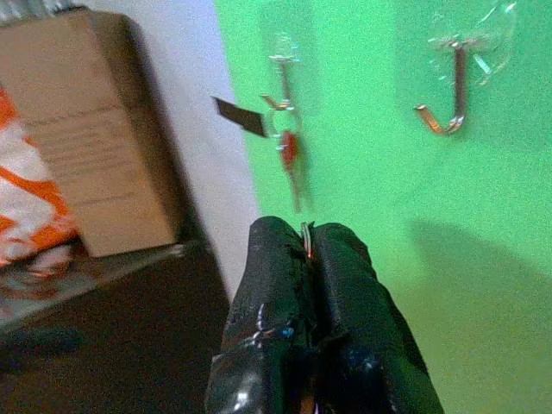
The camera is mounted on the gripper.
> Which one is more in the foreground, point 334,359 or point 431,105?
point 334,359
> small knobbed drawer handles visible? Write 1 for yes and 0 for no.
0
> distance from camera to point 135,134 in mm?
about 569 millimetres
